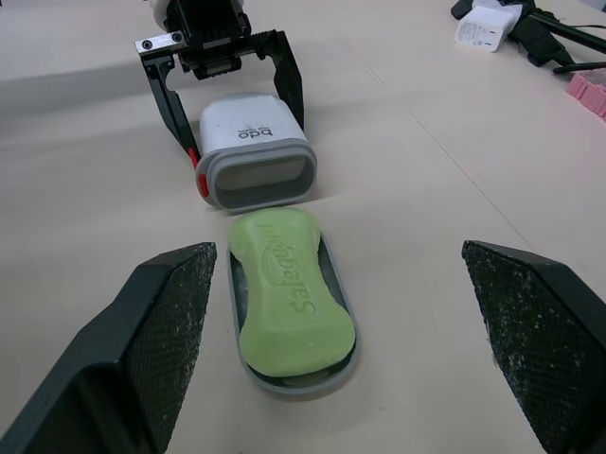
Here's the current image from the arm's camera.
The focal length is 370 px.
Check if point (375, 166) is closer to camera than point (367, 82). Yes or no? yes
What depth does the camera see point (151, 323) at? 2.5 in
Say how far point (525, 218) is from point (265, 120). 6.5 in
